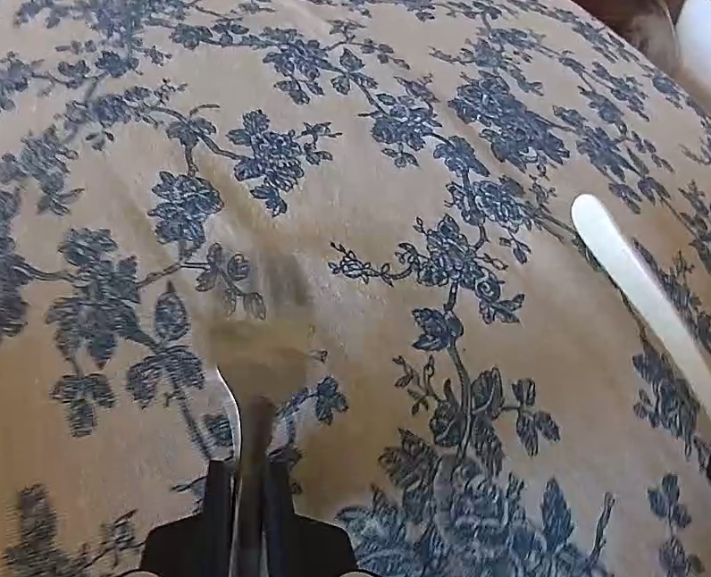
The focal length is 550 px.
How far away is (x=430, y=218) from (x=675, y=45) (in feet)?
5.592

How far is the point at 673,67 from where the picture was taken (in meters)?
1.413

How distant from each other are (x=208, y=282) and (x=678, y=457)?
16.4 centimetres

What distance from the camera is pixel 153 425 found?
13.2 centimetres

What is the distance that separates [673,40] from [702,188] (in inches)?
60.77

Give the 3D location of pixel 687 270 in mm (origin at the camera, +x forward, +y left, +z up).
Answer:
(208, -146, 11)

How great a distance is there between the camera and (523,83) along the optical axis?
0.267 meters

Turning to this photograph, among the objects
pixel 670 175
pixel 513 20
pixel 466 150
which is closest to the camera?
pixel 466 150

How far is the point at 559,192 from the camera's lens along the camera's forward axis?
8.54 inches

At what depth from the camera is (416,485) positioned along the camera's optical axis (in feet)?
0.446

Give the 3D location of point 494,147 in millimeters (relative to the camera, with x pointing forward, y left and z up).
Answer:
(226, -61, 60)

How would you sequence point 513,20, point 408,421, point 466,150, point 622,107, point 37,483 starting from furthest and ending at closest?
point 513,20 > point 622,107 > point 466,150 > point 408,421 > point 37,483

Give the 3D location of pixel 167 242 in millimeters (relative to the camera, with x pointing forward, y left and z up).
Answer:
(167, 59, 15)

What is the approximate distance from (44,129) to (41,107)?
1.7 centimetres

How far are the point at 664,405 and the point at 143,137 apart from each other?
8.37 inches

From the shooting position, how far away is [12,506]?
0.111 meters

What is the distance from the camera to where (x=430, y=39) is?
0.276 meters

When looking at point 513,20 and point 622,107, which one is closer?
point 622,107

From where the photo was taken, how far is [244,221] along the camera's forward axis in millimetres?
177

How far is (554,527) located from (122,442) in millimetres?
119

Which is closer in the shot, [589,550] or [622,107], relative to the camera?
[589,550]

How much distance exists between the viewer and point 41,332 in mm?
141

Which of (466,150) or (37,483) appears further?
(466,150)
